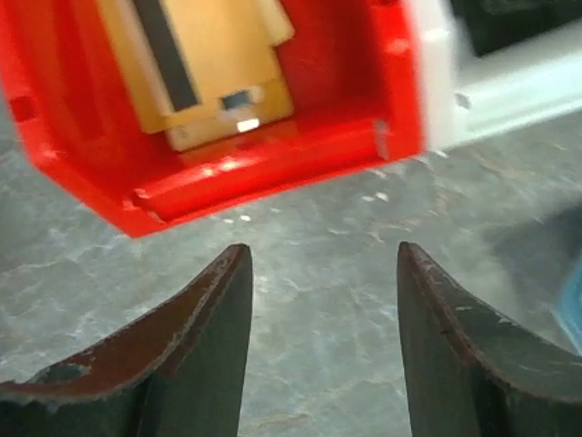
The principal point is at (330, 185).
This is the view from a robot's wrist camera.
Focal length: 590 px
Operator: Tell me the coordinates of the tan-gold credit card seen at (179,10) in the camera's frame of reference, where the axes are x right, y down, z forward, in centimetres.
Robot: (-6.1, -7.0, 23.6)
